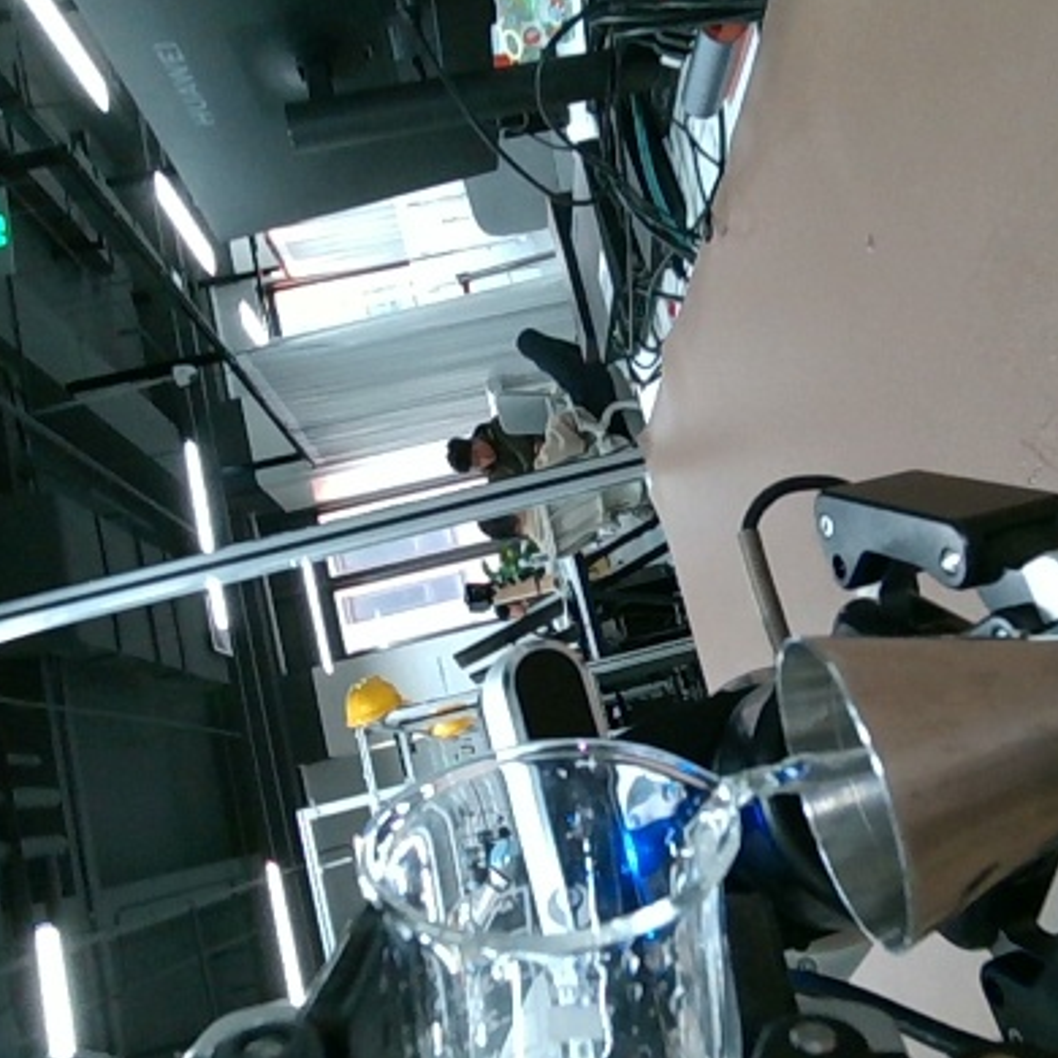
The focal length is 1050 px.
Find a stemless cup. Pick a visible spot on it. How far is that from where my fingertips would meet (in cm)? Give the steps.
Where the fingertips would meet: pixel (569, 940), depth ≈ 16.4 cm
Stemless cup: pixel (543, 877), depth ≈ 16.7 cm
Ahead = object depth − fingertip depth = 16.7 − 16.4 = 0.3 cm
Right of the fingertips ≈ -0.4 cm
Down from the fingertips ≈ -0.9 cm
Straight-line distance = √(ahead² + right² + down²) = √(0.3² + (-0.4)² + (-0.9)²) = 1.0 cm
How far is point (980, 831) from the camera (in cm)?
15.0
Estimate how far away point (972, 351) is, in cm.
47.7
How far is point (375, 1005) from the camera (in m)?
0.132
